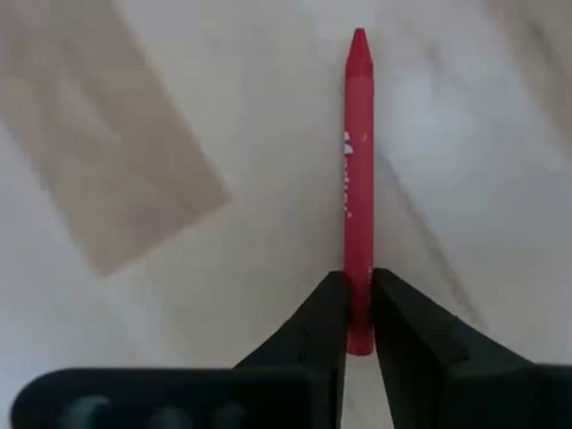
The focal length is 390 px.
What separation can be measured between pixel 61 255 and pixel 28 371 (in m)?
0.03

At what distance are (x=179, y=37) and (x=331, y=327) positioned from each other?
0.271 ft

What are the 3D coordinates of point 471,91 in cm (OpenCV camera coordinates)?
(5.0, -3.3, 9.9)

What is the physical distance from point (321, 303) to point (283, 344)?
0.68 inches

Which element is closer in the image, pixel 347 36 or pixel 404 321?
pixel 404 321

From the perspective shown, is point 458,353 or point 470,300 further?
point 470,300

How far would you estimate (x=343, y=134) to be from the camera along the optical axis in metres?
0.10

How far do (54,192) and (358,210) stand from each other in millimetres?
80

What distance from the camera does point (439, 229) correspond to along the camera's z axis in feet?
0.34

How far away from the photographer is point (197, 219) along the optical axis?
0.348 feet

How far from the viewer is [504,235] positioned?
0.332 feet

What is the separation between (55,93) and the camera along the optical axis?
0.347 ft

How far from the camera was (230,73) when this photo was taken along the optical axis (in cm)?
10.3

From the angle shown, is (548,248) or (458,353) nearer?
(458,353)

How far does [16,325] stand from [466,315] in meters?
0.12

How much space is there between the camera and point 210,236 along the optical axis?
0.11 m

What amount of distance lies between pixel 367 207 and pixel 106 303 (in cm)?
7.5

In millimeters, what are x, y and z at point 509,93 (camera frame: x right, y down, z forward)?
(60, -33, 98)

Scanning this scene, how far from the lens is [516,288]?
0.10 m

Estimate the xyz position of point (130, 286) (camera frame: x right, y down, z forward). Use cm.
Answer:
(-4.2, 2.0, 10.9)

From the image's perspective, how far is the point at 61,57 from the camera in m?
0.10
